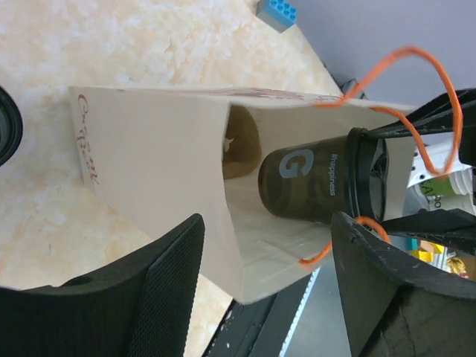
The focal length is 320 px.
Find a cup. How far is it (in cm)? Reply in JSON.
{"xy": [322, 178], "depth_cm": 25.6}
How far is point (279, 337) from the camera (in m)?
0.498
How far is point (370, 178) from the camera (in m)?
0.255
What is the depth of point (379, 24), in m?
0.655
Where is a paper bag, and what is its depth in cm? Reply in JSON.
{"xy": [149, 130], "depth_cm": 20.7}
